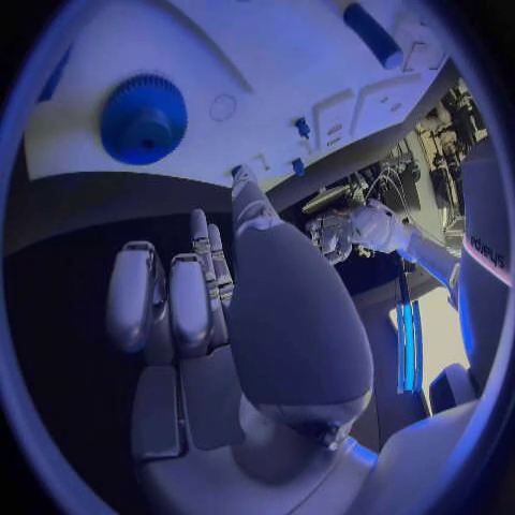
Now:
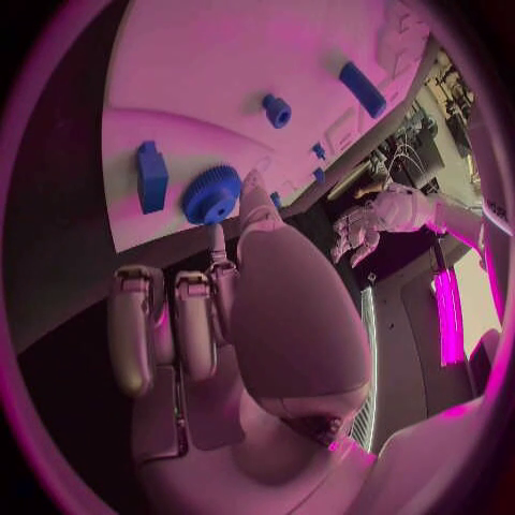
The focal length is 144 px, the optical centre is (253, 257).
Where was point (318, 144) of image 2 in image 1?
[303, 118]
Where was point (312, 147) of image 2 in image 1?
[296, 120]
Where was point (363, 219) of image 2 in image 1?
[337, 226]
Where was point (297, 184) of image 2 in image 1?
[271, 165]
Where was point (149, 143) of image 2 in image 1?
out of view
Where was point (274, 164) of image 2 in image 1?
[243, 116]
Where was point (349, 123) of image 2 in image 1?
[343, 110]
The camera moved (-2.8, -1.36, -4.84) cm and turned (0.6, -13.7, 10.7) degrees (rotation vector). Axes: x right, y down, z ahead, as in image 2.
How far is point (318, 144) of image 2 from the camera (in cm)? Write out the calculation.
Match in image 1: (303, 118)
Lens distortion: too large to triangulate
Estimated depth ≈ 17.5 cm
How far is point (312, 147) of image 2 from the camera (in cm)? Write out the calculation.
Match in image 1: (296, 120)
Lens distortion: too large to triangulate
Estimated depth ≈ 17.9 cm
